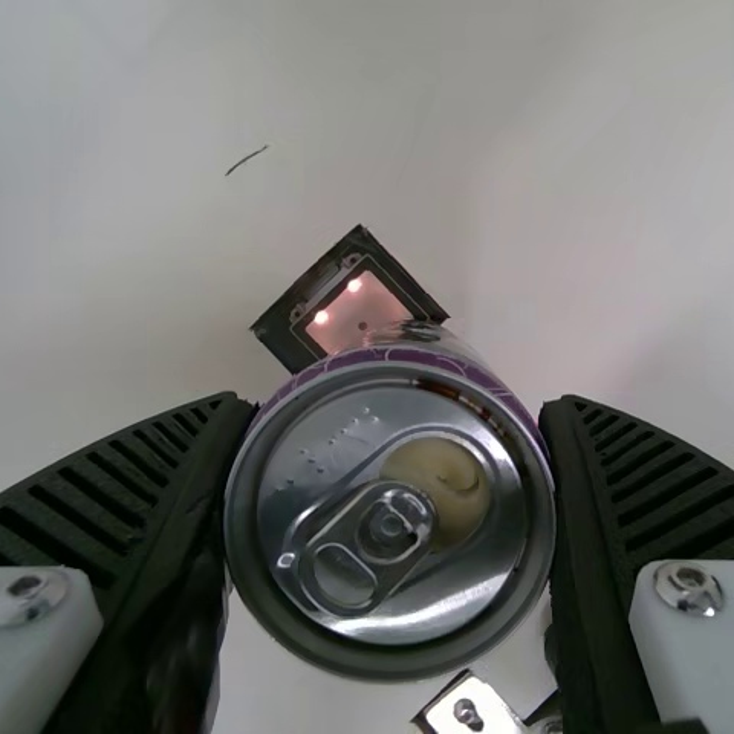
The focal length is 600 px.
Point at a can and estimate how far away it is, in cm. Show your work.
Location: (390, 520)
Opposite edges: (260, 622), (521, 405)
Size in pixels = sqrt((521 - 260)^2 + (622 - 405)^2) = 339 px
True size: about 5.8 cm
Distance from the camera = focal length * true size / size in pixels = 600 * 5.8 / 339 = 10.3 cm
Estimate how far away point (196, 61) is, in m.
0.267
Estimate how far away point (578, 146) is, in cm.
27.3
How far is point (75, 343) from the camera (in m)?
0.271
